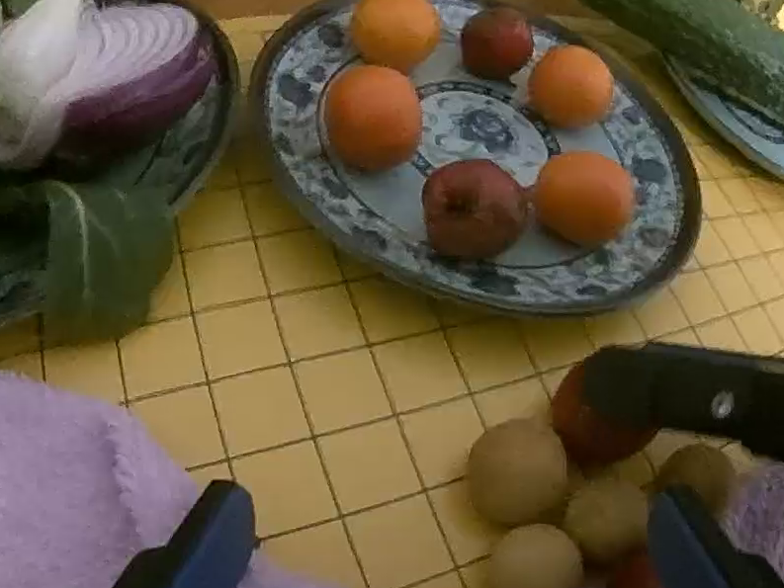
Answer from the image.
Camera depth of the small plate seen at (767, 151) relative to the red apple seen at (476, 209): farther.
Horizontal move in the image needed to bring the red apple to the small plate seen at (767, 151): right.
